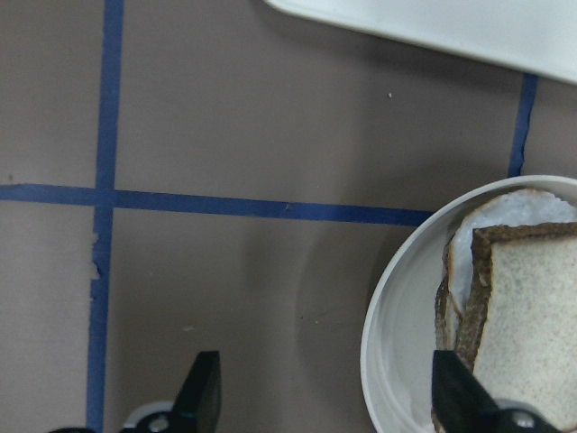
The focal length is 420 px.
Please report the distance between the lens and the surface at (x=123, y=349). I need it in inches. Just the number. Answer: 9.5
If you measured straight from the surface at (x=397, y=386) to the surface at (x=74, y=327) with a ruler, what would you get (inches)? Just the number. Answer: 7.6
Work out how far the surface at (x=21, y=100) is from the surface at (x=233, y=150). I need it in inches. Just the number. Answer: 4.4
